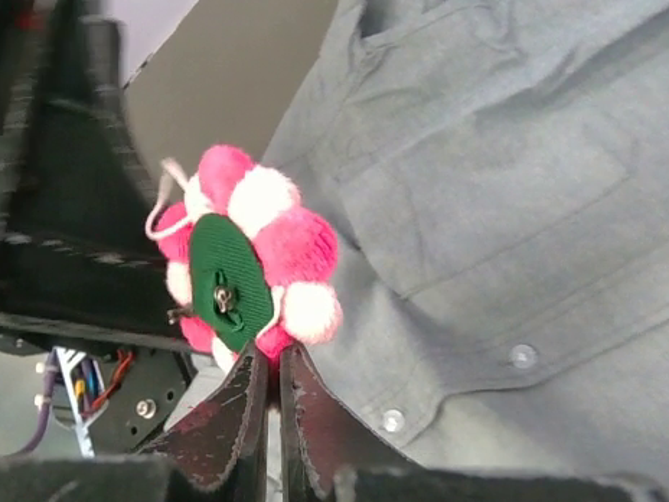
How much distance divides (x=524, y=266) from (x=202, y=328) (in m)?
0.178

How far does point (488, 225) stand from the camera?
0.302 metres

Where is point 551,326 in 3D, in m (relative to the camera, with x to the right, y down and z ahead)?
(0.102, 0.036, 0.274)

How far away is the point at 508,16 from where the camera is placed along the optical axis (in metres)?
0.339

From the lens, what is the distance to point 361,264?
1.074 ft

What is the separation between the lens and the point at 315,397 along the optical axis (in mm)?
102

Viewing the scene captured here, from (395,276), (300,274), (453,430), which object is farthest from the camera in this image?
(395,276)

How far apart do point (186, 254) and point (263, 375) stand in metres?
0.062

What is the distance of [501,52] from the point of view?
0.334m

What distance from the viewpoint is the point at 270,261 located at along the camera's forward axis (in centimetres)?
13.1

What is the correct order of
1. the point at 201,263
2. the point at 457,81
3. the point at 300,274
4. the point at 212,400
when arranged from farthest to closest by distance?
the point at 457,81
the point at 201,263
the point at 300,274
the point at 212,400

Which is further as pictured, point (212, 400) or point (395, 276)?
point (395, 276)

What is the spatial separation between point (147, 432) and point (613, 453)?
0.287 metres

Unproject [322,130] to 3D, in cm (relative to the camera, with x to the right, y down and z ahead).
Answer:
(-0.9, -8.0, 38.1)

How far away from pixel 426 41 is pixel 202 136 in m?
0.204

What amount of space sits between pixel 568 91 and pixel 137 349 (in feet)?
1.076

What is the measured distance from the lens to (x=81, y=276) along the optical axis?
0.163 metres

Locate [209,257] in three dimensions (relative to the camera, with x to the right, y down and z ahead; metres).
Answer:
(-0.034, 0.002, 0.152)

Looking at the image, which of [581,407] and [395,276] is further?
[395,276]

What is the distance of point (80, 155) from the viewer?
0.521ft

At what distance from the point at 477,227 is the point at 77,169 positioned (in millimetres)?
208

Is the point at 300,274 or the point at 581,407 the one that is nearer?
the point at 300,274

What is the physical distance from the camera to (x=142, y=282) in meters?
0.172
